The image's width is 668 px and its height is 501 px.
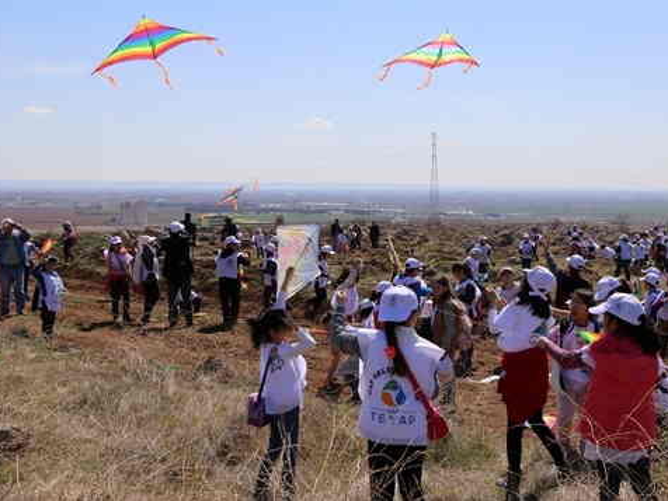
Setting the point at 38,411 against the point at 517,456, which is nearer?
the point at 517,456

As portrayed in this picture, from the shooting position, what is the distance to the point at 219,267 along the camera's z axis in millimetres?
14621

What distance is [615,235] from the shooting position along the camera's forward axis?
61.1 meters

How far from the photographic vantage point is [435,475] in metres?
6.23

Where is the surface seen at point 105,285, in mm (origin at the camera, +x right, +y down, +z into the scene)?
(-6112, 943, 21984)

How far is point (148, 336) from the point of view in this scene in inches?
539

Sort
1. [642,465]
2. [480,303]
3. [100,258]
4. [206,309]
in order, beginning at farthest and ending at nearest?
[100,258], [206,309], [480,303], [642,465]

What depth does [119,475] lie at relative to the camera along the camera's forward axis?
17.2ft

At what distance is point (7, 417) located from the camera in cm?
650

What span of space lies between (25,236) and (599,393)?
40.2ft

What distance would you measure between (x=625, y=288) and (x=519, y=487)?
1.87 metres

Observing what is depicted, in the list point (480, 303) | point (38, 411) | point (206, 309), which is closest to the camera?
point (38, 411)

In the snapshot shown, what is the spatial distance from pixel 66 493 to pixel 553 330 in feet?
11.4

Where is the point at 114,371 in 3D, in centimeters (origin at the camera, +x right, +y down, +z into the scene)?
(-246, 136, 920)

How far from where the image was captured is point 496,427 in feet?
28.9

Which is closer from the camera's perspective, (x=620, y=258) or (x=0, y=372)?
(x=0, y=372)

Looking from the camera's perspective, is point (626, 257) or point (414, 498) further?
point (626, 257)

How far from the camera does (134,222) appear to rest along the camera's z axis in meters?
78.1

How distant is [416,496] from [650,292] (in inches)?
276

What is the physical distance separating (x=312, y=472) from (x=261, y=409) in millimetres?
759

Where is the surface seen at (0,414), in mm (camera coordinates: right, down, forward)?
(-2638, 1302, 6530)

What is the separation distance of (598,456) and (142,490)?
9.09 ft

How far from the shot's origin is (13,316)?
14556mm
